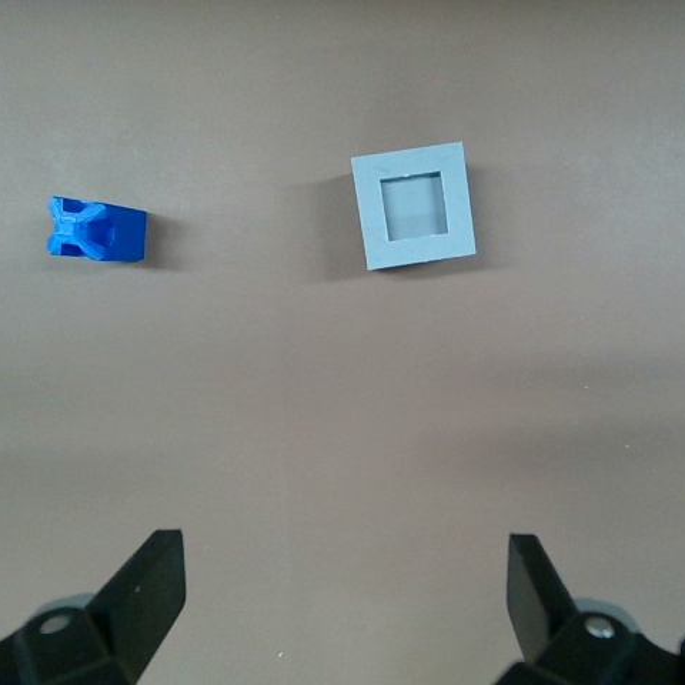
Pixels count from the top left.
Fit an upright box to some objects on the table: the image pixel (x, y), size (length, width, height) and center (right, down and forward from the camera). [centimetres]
1. blue plastic block: [97, 231], [5.1, 4.5, 9.3], [-20.3, -9.4, 48.5] cm

